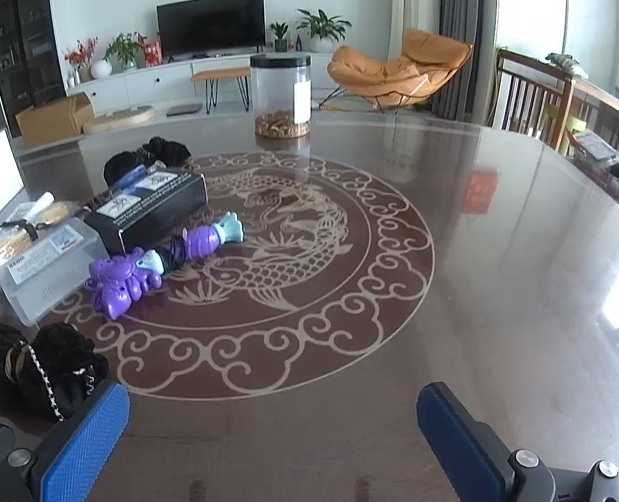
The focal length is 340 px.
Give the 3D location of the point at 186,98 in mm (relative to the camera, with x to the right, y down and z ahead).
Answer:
(-987, -1314, 2557)

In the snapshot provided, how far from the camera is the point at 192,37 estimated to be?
7.811 ft

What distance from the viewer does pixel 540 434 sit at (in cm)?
15.1

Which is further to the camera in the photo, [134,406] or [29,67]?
[29,67]

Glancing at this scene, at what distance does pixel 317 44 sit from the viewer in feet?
8.280

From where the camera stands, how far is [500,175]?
437 mm

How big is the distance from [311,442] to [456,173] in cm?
38.5

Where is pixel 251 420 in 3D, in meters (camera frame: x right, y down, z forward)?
(-0.029, 0.088, 0.161)

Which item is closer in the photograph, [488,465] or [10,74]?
[488,465]

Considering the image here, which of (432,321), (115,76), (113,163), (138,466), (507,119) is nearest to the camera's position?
(138,466)

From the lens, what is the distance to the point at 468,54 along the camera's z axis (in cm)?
173.5

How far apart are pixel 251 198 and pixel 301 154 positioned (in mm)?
131

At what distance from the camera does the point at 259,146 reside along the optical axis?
45.4 cm

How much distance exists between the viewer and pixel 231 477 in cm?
13.5

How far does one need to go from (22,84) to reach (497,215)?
3766mm

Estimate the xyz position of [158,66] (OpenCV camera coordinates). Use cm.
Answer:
(-118.9, -158.2, 236.7)

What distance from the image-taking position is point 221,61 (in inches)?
95.66

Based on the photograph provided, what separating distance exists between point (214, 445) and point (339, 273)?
151mm

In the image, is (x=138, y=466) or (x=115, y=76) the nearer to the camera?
(x=138, y=466)

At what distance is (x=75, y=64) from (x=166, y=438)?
135.81 inches

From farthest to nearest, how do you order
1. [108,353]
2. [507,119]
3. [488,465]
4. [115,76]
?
[115,76]
[507,119]
[108,353]
[488,465]

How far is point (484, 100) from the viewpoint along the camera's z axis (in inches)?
84.43

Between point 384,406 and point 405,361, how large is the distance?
34 mm
